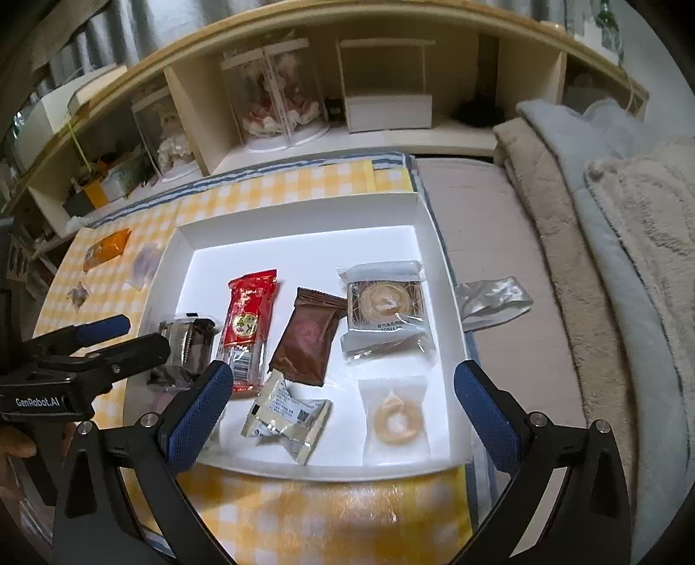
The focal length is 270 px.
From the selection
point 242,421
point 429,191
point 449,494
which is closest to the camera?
point 449,494

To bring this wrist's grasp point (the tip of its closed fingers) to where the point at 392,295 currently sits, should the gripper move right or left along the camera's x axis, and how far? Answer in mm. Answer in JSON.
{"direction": "right", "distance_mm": 42}

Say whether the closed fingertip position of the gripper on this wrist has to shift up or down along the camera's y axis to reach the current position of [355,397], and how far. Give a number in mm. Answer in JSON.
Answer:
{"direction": "down", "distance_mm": 60}

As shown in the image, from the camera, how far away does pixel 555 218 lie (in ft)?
0.81

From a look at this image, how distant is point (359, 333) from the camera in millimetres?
216

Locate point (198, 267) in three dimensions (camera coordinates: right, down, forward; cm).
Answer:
(-18.7, -2.2, 31.5)

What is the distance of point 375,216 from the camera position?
0.30 m

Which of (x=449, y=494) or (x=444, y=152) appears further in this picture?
(x=444, y=152)

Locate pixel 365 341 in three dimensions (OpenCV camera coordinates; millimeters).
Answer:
(20, 47, 218)

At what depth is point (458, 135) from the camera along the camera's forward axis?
0.43 m

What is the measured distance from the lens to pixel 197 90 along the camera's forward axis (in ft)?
1.13

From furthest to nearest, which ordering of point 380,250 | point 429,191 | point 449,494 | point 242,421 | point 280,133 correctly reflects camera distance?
point 280,133, point 429,191, point 380,250, point 242,421, point 449,494

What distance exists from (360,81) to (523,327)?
1.692 ft

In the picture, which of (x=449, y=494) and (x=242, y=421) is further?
(x=242, y=421)

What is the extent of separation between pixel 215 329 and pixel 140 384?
4.32 inches

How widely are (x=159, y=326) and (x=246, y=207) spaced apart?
204 millimetres

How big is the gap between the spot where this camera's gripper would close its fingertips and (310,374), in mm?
108

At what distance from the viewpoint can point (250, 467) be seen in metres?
0.18

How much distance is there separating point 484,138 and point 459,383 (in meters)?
0.52

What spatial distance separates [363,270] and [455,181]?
259 mm

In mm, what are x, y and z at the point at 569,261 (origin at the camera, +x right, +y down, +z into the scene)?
(267, -27, 228)

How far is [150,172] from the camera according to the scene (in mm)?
529

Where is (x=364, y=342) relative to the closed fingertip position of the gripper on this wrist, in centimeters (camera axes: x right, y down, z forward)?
(1.8, 1.1, 8.9)

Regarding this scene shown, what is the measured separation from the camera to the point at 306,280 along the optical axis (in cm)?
28.2

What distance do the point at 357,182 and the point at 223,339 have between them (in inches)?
10.25

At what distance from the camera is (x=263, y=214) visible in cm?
29.5

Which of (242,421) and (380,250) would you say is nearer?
(242,421)
